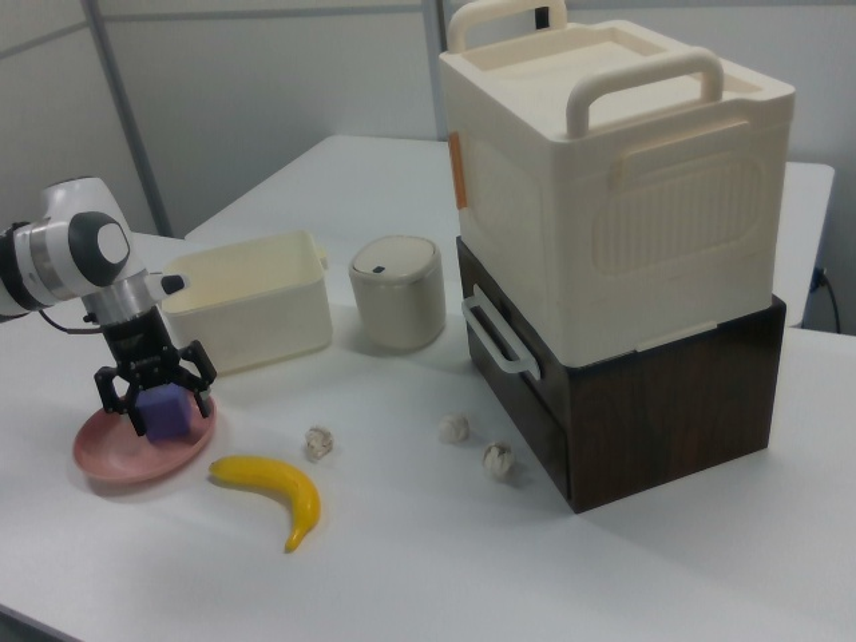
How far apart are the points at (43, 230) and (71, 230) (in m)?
0.034
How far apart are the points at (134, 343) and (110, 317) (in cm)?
4.5
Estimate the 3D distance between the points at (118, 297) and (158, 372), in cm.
11.7
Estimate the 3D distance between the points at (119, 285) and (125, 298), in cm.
1.8
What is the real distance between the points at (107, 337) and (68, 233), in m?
0.186
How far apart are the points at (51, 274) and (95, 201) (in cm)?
12.2
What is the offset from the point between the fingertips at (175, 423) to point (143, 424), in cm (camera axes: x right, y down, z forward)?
-4.5, 0.2, 0.3
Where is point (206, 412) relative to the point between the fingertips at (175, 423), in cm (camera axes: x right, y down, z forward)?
4.5, -1.6, -1.1
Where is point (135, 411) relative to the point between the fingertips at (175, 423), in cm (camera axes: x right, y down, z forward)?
-5.2, -1.8, -1.0
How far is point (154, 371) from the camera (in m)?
1.075
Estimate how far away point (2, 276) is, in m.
0.909
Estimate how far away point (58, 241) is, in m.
0.906
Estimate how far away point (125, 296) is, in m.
1.022
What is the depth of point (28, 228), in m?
0.929
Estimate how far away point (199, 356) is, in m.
1.097
